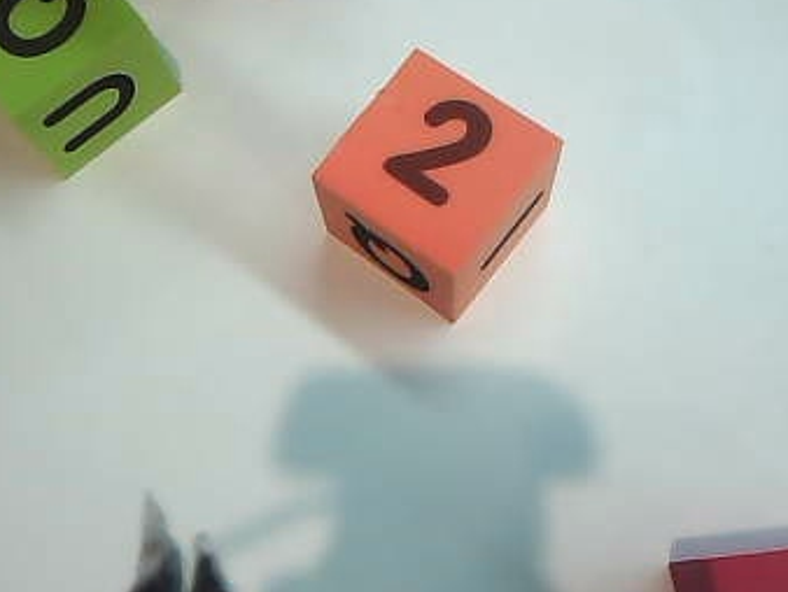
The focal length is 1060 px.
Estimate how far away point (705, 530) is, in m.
0.30
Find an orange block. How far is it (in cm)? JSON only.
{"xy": [439, 175], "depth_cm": 29.4}
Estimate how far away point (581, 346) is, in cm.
32.1
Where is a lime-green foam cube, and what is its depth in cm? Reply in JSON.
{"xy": [45, 29], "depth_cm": 33.0}
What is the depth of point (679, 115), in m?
0.34
